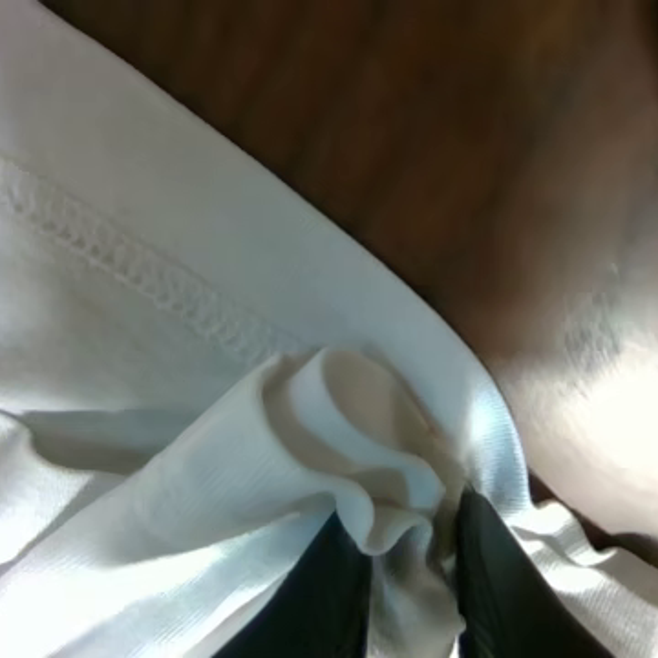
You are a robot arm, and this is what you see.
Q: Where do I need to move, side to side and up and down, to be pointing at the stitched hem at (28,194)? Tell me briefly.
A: Approximately 0.050 m to the left and 0.055 m up.
